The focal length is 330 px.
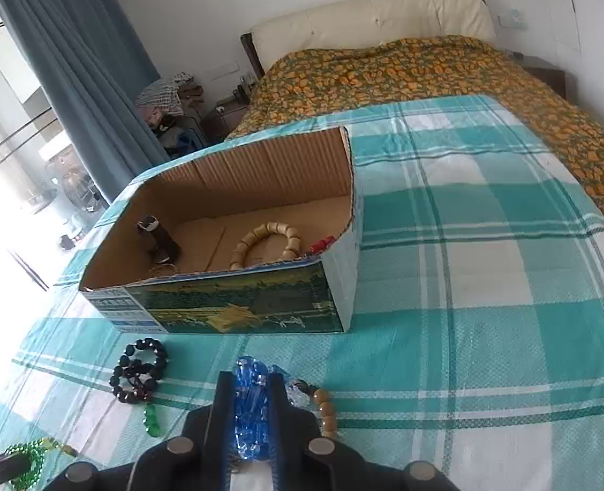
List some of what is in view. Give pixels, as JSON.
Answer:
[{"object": "blue crystal bracelet", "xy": [252, 419]}]

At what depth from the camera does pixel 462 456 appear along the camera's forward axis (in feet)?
0.526

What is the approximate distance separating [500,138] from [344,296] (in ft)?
1.259

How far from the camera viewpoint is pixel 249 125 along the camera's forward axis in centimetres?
171.0

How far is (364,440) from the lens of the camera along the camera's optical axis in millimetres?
190

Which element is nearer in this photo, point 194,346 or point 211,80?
point 194,346

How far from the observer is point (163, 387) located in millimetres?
265

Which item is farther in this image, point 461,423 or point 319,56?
point 319,56

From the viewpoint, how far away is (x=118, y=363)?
0.294 m

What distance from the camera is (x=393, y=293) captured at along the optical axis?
0.276 m

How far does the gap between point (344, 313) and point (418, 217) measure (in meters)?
0.153

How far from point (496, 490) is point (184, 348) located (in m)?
0.296

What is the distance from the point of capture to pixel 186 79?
86.38 inches

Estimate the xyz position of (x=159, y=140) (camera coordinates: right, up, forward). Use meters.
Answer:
(-0.931, 0.744, 2.019)

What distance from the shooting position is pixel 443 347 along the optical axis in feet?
0.738

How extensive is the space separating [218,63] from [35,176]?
1980 mm

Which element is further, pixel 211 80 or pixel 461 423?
pixel 211 80

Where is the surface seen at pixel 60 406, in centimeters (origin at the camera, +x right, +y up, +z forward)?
(-28.0, -18.3, 27.3)
